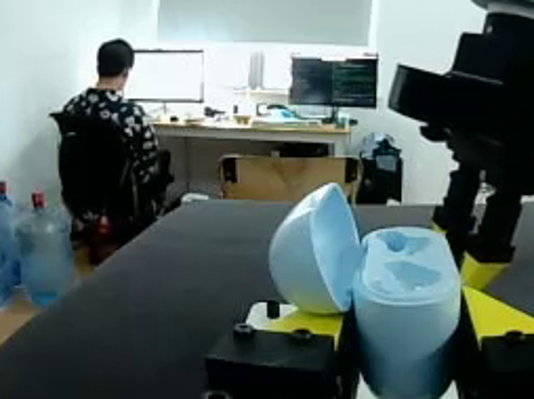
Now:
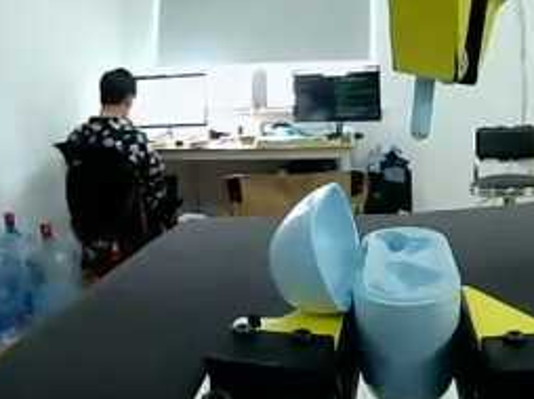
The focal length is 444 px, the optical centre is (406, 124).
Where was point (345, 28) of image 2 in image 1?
[346, 14]
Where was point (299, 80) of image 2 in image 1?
[297, 63]
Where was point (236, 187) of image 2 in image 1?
[231, 168]
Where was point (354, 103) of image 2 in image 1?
[350, 90]
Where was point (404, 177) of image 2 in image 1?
[396, 166]
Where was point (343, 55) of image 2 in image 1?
[342, 41]
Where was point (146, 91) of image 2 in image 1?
[143, 64]
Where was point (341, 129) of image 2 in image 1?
[336, 114]
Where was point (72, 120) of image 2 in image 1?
[69, 90]
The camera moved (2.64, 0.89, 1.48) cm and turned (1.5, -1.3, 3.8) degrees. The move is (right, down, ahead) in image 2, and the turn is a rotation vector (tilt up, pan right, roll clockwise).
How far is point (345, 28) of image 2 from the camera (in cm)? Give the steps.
In image 1: (346, 14)
Lens distortion: small
Without the rotation = (346, 14) rotated by (-1.5, 1.3, -3.8) degrees = (350, 30)
Parallax in x = 350 - 345 = 5 px, too small to triangulate
Depth ≈ 283.7 cm
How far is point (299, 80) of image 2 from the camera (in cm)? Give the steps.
In image 1: (297, 63)
Lens distortion: small
Without the rotation = (297, 63) rotated by (-1.5, 1.3, -3.8) degrees = (305, 82)
Parallax in x = 305 - 299 = 6 px, too small to triangulate
Depth ≈ 267.1 cm
